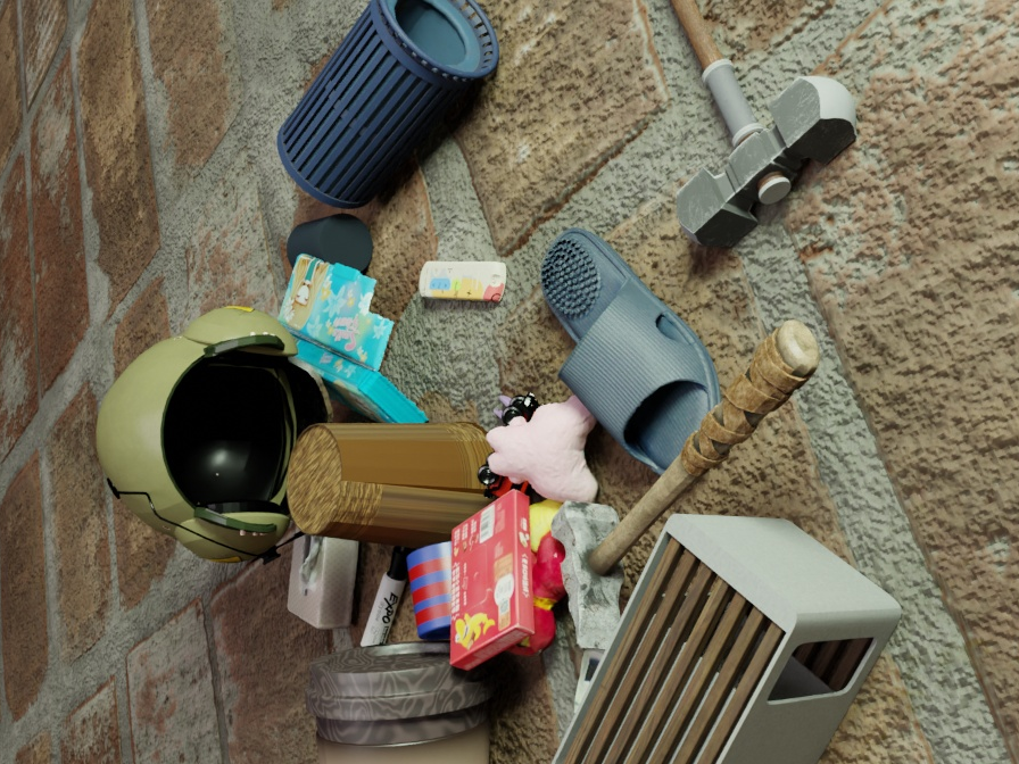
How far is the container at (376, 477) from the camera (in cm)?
98.5
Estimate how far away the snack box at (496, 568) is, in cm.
88.6
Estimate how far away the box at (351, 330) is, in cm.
112.7
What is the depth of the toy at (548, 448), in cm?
88.4
